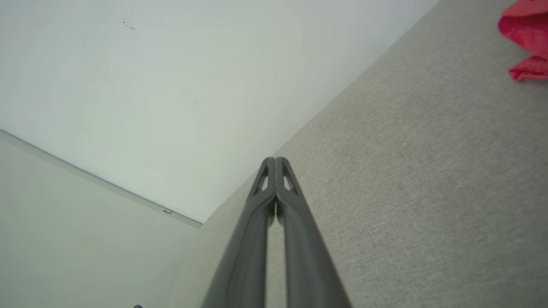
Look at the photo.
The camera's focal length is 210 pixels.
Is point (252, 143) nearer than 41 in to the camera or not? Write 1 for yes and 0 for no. 1
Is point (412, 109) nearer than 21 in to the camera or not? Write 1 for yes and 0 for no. 1
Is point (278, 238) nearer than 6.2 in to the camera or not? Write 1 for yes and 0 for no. 0
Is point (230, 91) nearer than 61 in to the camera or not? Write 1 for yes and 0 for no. 1
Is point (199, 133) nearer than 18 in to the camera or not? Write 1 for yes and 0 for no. 0
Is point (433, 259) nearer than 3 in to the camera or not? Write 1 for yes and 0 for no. 0
